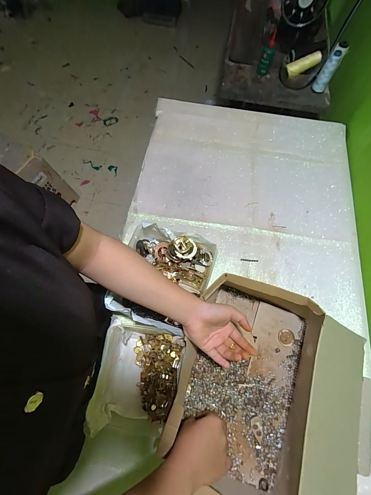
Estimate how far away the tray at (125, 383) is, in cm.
43.1
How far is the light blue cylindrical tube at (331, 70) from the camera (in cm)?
71.6
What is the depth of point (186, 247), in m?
0.483
